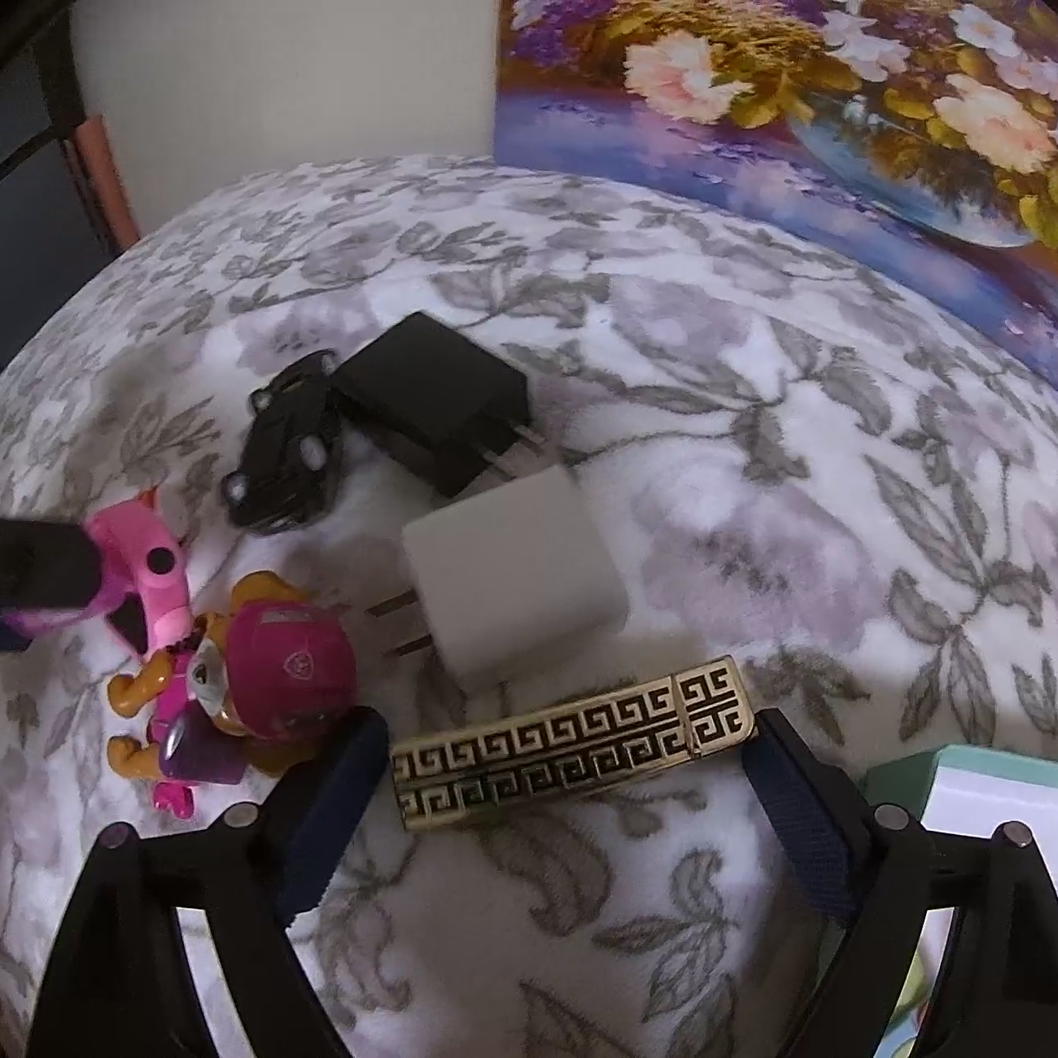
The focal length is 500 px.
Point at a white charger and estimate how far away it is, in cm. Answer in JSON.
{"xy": [518, 577], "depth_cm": 10.6}
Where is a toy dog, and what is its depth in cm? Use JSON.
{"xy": [249, 683], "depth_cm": 8.5}
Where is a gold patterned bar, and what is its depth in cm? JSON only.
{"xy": [574, 744], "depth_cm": 10.0}
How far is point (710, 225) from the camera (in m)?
0.239
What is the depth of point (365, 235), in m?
0.248
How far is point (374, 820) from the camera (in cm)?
10.5
